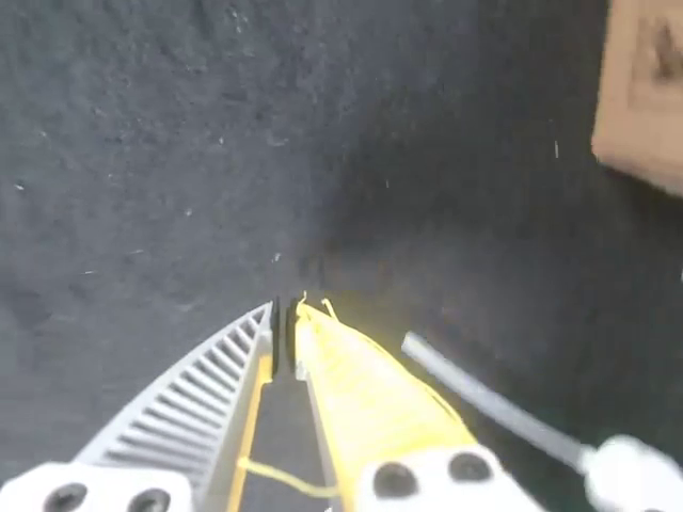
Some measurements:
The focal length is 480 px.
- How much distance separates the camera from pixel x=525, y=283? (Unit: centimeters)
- 15.5 centimeters
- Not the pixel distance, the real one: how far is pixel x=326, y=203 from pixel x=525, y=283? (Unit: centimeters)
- 6.9 centimeters
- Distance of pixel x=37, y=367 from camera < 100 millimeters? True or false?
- False
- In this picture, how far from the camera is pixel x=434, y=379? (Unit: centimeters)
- 16.8 centimeters
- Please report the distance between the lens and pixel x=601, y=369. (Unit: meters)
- 0.165 meters
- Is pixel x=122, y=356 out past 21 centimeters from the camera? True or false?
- False
